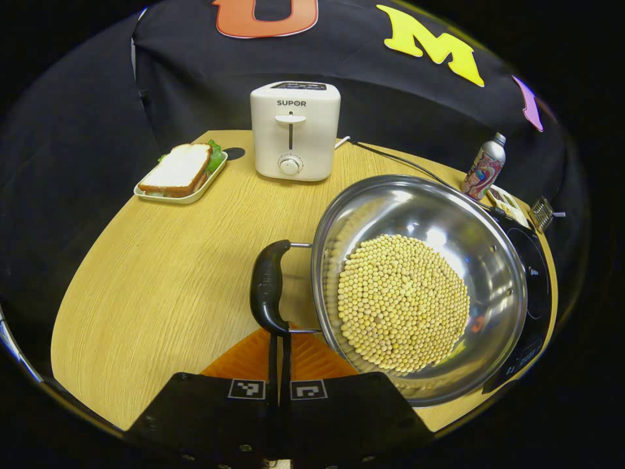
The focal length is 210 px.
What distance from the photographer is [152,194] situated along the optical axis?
0.773 feet

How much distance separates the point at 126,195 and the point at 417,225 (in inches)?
27.91

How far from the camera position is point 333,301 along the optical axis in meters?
0.188

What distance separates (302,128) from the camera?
22.9cm

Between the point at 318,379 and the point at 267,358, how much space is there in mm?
32

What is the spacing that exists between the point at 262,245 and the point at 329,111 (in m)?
0.202

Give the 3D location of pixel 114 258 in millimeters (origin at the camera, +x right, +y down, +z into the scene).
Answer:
(-258, 35, 179)

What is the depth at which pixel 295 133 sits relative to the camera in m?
0.233

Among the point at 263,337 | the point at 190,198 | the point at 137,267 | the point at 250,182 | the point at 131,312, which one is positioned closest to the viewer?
the point at 263,337

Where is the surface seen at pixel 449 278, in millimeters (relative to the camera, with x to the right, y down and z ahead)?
(173, 59, 213)

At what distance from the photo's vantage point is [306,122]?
22.1cm

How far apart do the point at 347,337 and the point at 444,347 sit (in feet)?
0.385

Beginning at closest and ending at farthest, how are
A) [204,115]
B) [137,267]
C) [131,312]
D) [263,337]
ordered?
[263,337] → [131,312] → [137,267] → [204,115]

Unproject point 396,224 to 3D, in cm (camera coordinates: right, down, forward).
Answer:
(10.4, -1.4, 24.2)

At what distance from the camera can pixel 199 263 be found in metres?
0.201

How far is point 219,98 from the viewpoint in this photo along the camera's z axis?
39.9 cm

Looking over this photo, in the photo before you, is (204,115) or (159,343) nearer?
(159,343)

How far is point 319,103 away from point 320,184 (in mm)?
141

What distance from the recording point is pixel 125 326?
0.433 ft

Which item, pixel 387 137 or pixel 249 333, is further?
pixel 387 137

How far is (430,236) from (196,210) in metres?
0.314

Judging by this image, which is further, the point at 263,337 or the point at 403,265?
the point at 403,265

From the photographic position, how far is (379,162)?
386 millimetres
